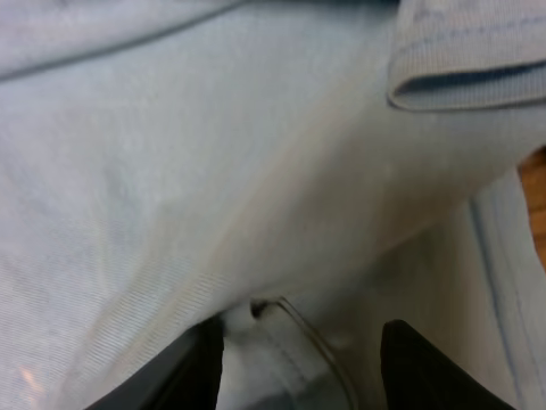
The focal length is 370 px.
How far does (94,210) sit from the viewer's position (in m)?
0.131

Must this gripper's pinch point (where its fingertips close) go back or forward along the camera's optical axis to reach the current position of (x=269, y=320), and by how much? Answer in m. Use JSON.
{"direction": "forward", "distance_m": 0.020}

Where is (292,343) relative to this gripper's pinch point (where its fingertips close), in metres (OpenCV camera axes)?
(-0.001, 0.008, 0.018)

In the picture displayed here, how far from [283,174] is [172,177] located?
37 millimetres

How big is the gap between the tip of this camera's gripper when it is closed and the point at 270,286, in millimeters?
24

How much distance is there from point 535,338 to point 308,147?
3.35 inches

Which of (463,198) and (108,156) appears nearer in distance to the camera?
(463,198)

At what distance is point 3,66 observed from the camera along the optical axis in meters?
0.137

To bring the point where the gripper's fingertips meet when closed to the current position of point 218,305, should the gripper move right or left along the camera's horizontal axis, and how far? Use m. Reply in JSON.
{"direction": "left", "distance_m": 0.024}

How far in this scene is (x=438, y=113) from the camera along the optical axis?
0.102 meters

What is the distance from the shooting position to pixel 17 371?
13.7 cm

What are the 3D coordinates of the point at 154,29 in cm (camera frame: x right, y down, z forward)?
(-3.8, -5.7, 12.2)

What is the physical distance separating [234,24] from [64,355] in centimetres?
12.6

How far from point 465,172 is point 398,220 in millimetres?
23

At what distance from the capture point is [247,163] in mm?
118

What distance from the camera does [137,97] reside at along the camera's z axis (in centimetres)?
12.7

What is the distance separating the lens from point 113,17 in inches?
4.91

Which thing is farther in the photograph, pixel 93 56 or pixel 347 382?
pixel 93 56

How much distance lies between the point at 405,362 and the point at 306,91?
0.080m

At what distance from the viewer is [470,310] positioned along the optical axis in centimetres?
10.2

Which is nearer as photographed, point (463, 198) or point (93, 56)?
point (463, 198)

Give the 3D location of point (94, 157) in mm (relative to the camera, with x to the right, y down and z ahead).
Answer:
(-61, -16, 131)

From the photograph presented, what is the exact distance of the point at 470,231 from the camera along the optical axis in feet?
0.335

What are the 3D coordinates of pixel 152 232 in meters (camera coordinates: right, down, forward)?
(-0.039, 0.009, 0.125)
